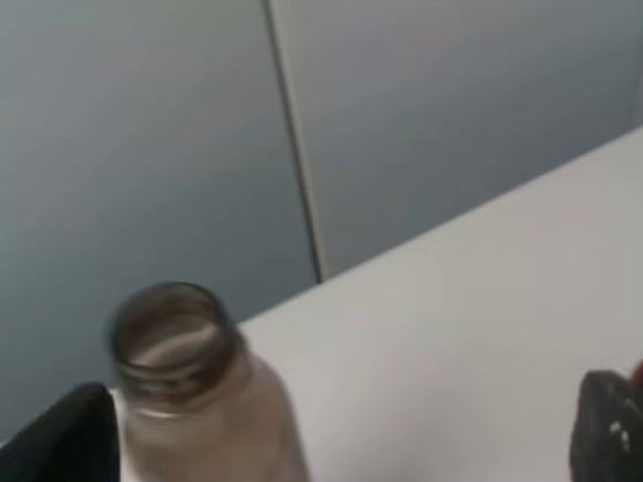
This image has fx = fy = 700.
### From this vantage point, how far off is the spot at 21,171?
510mm

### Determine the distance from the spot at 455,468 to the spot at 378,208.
346mm

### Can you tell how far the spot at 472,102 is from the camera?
671mm

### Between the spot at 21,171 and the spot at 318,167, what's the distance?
251mm

